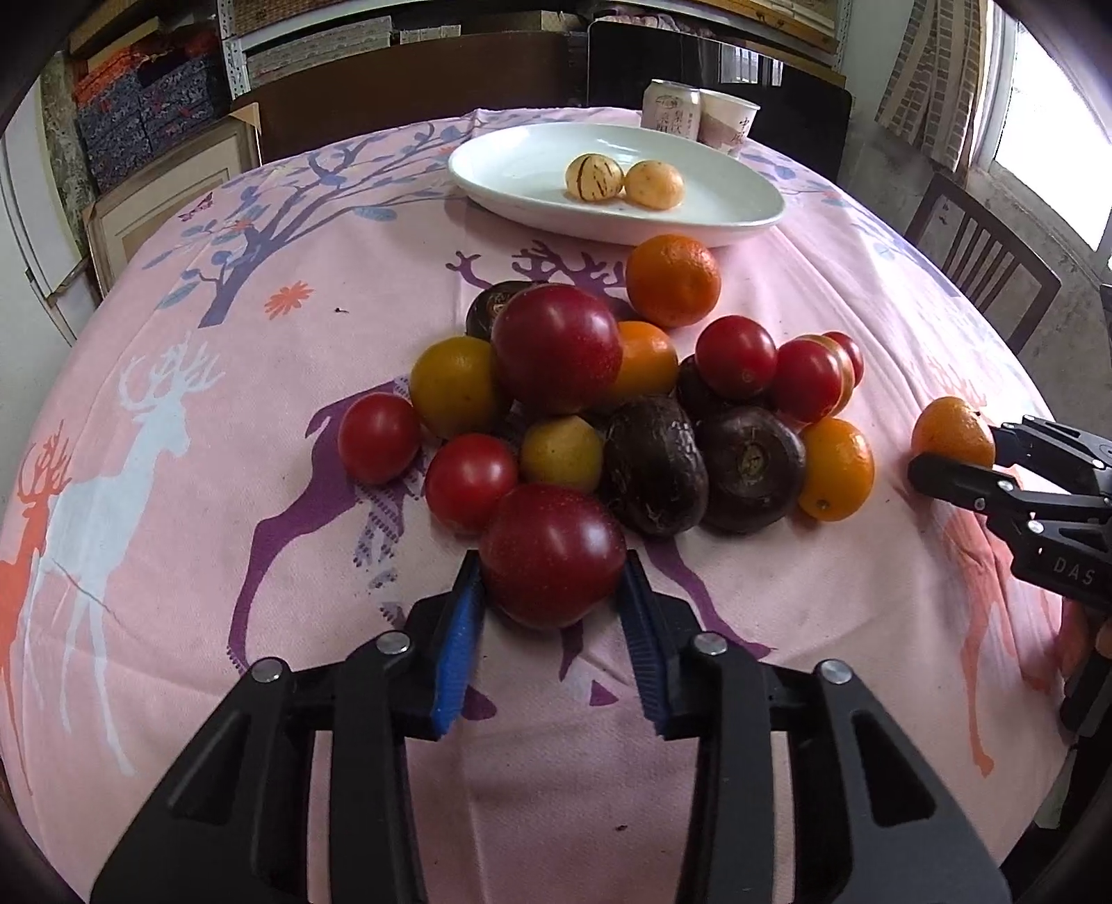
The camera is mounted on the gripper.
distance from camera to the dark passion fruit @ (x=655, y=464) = 11.3 centimetres
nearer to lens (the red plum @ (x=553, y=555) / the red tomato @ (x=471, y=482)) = the red plum
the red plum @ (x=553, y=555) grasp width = 3.7 centimetres
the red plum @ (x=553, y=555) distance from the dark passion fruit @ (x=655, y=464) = 3.8 centimetres
